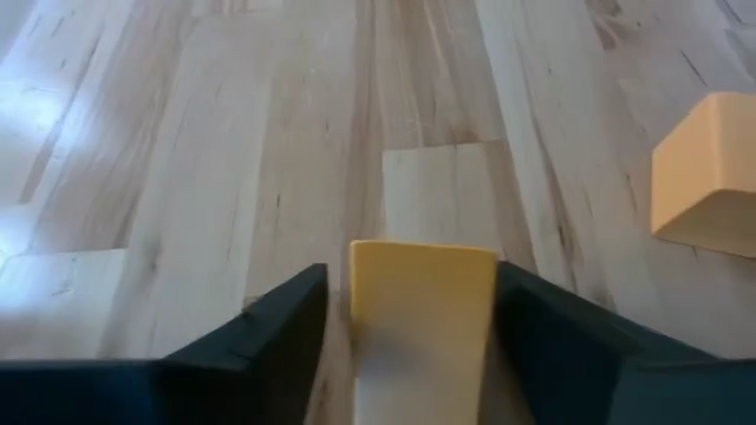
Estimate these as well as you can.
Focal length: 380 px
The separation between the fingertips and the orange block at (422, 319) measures 3 cm.
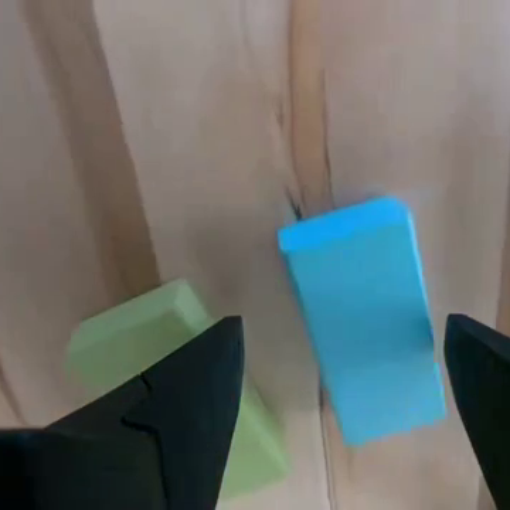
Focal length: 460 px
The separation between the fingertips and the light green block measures 5 cm.
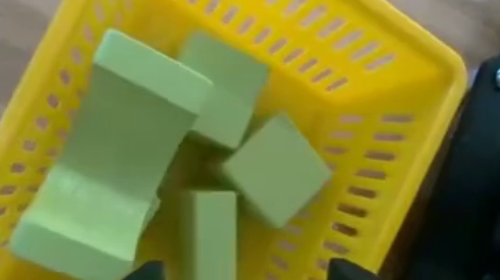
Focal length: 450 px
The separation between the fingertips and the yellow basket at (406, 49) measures 9 cm.
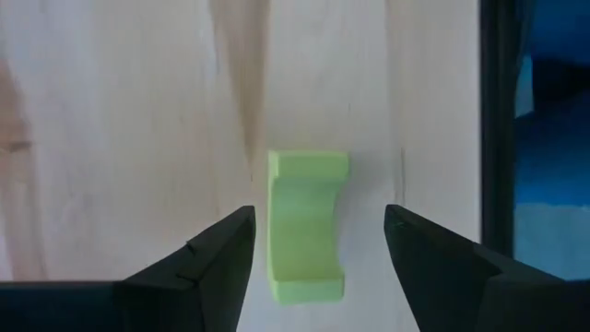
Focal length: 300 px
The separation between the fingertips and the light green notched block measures 3 cm.
